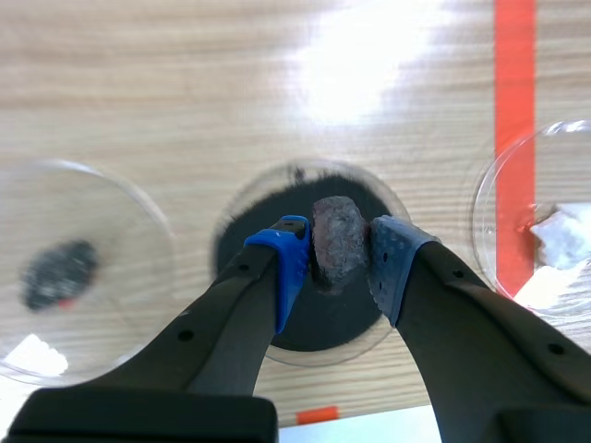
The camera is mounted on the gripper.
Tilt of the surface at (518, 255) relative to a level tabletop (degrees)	1
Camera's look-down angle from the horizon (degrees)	84
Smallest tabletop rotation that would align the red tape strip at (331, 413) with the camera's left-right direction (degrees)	5
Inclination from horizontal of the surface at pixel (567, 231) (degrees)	7
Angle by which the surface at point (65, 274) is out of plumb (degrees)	90
